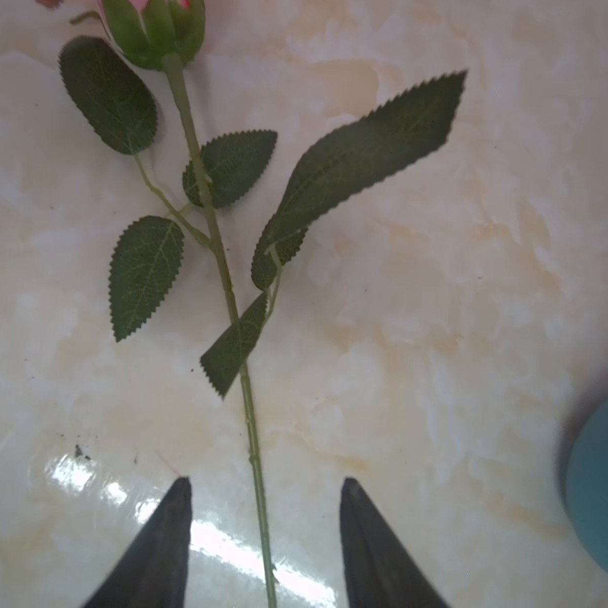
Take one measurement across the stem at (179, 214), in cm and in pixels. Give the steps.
Real size ≈ 4.6 cm
Endpoints: (136, 164), (208, 248)
Size in the image = √((208 − 136)² + (248 − 164)²) = 111 px
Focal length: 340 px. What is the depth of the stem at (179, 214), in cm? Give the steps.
Distance = focal length × real size / size in the image = 340 × 4.6 / 111 = 14.1 cm
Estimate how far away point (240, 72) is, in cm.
15.7
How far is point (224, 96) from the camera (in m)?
0.157
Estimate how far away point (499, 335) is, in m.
0.174
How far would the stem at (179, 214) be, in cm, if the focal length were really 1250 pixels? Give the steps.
Distance = focal length × real size / size in the image = 1250 × 4.6 / 111 = 51.8 cm
